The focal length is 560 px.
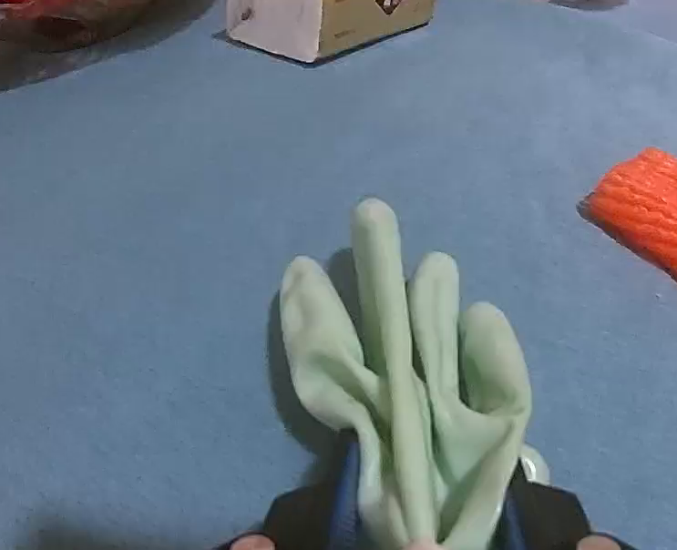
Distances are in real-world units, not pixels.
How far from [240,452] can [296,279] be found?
0.053 meters

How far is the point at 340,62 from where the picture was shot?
0.324 metres

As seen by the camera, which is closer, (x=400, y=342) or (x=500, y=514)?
(x=500, y=514)

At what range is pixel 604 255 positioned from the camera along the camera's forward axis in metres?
0.202

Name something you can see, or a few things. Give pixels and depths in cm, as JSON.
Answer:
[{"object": "pale green rubber glove", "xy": [415, 371], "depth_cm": 12.6}]

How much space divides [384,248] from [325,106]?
150mm

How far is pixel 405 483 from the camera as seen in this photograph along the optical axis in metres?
0.101

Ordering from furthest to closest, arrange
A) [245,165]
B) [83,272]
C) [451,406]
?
[245,165], [83,272], [451,406]

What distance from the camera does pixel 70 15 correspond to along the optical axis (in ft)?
1.014

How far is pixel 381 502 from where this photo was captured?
103mm

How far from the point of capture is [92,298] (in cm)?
18.8

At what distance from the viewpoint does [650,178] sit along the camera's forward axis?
0.679ft

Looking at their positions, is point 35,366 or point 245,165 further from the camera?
point 245,165

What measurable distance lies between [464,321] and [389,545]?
6.1 centimetres

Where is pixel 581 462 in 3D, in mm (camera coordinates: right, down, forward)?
(67, 53, 140)

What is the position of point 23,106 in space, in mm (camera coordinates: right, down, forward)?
(-203, -107, 303)

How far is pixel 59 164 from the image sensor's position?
252 mm

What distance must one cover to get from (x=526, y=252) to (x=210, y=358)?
0.395 ft
